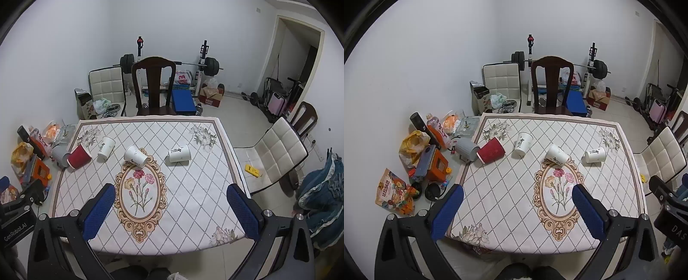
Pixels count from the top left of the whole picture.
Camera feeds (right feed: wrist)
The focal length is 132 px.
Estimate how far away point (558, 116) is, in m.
0.753
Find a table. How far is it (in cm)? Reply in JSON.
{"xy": [507, 215], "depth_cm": 44.1}
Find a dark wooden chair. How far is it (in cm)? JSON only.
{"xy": [550, 86], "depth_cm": 119.0}
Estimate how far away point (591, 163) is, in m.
0.545
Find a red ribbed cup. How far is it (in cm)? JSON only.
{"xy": [491, 152], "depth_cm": 55.3}
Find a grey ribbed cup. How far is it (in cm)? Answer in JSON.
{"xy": [466, 149], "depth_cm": 55.2}
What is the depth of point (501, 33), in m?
1.553
